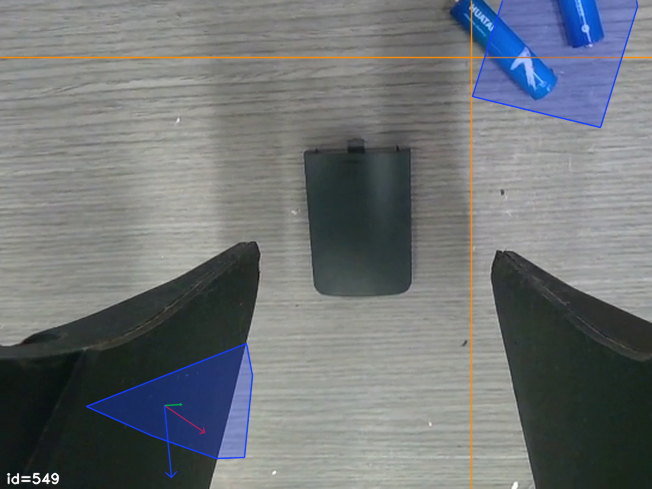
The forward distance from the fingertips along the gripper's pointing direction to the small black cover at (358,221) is 2 cm.
